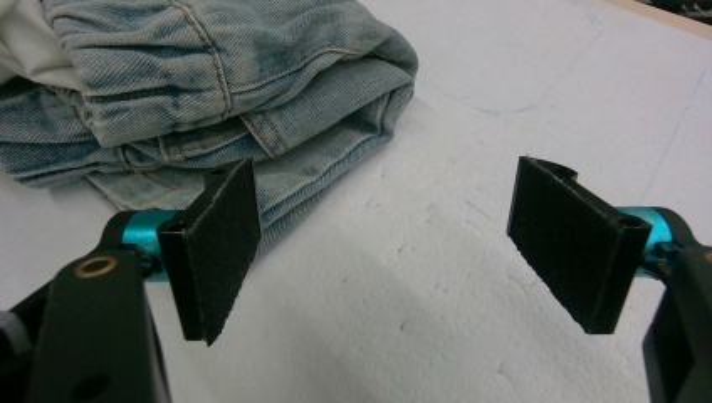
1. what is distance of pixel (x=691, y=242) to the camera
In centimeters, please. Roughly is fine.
Looks like 8 cm.
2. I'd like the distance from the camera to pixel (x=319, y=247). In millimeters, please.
Estimated at 159 mm.
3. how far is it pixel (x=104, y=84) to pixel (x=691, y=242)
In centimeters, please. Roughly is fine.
Approximately 17 cm.
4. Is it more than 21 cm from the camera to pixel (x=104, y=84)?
No.
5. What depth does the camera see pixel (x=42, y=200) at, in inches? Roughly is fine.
About 7 in.
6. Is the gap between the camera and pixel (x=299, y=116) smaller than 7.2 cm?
No.
